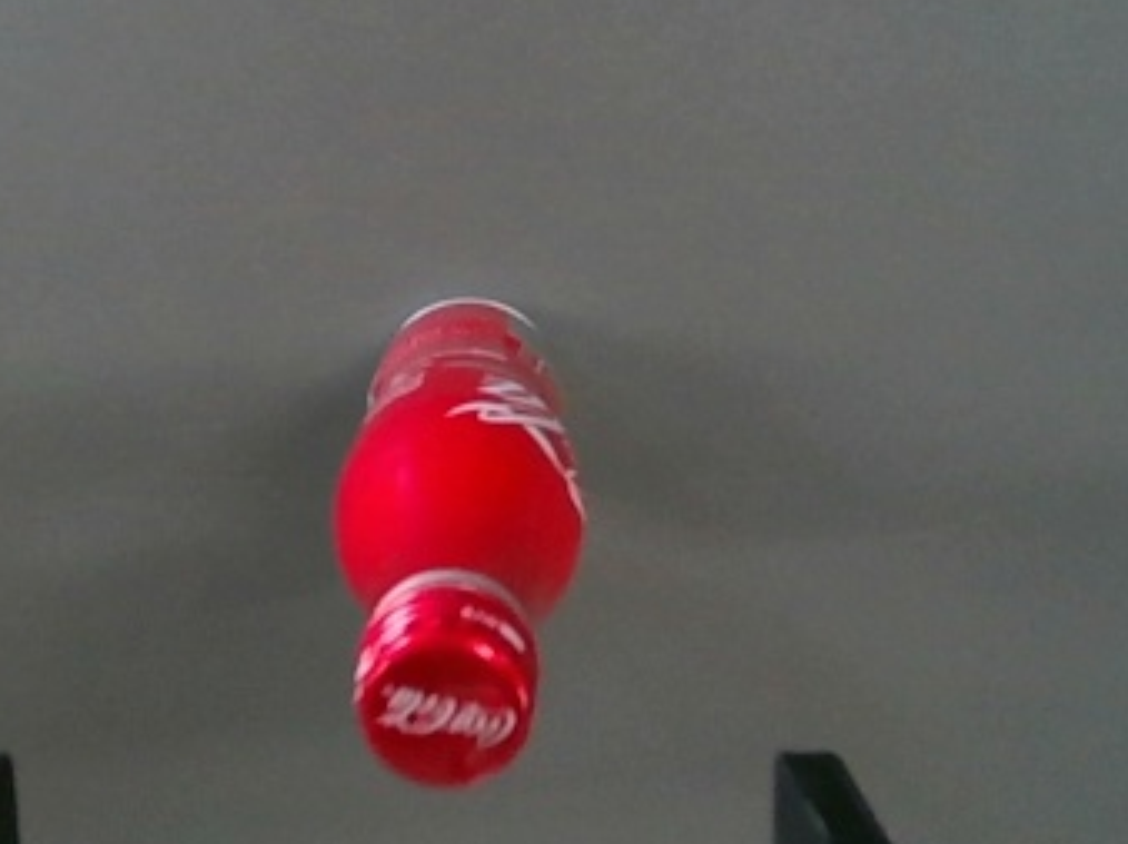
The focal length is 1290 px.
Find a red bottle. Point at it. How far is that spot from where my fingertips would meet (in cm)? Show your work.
Where the fingertips would meet: at (381, 777), depth ≈ 15.5 cm
Red bottle: at (458, 498), depth ≈ 21.2 cm
Ahead = object depth - fingertip depth = 21.2 - 15.5 = 5.7 cm
Right of the fingertips ≈ 0.9 cm
Down from the fingertips ≈ -2.6 cm
Straight-line distance = √(ahead² + right² + down²) = √(5.7² + 0.9² + (-2.6)²) = 6.3 cm
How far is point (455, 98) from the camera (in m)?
0.345
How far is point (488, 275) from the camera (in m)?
0.354
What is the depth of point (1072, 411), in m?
0.363
